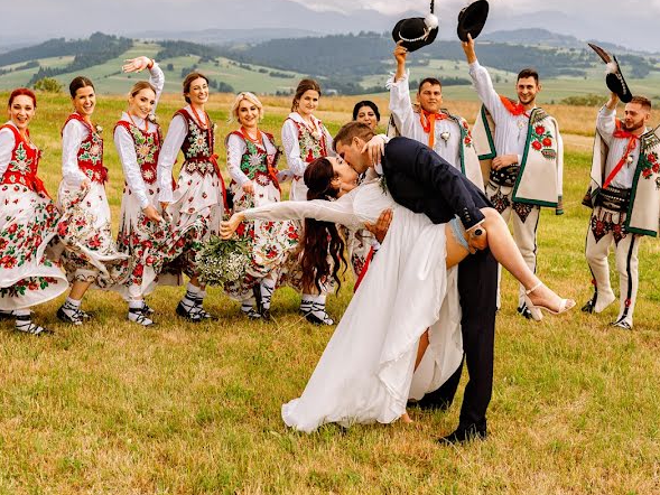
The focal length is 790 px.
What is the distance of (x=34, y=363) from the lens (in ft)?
23.7

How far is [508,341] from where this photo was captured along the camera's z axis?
8269 millimetres

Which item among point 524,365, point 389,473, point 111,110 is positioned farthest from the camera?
point 111,110

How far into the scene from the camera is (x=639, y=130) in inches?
353

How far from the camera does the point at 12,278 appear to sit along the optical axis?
7.89 meters

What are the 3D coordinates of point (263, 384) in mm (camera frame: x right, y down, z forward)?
(-559, 1170, 6913)

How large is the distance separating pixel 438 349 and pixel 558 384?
157 centimetres

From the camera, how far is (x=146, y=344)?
7949 millimetres

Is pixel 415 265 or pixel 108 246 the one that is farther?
pixel 108 246

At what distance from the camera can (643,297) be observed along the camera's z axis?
10.9 meters

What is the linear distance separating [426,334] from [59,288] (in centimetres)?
404

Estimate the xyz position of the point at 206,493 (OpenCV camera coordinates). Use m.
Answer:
(-0.75, 1.51, 5.02)

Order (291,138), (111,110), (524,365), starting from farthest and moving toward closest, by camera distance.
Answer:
(111,110) → (291,138) → (524,365)

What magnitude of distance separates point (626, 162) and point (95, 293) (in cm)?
665

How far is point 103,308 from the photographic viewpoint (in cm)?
930

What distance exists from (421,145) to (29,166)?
4.34m

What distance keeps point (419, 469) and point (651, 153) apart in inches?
206

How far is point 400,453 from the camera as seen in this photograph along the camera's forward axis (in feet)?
18.4

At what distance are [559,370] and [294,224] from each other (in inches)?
129

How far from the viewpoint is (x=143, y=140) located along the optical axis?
329 inches

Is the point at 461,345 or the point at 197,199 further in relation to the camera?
the point at 197,199

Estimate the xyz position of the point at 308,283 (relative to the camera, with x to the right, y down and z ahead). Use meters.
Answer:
(-0.16, 0.28, 6.30)
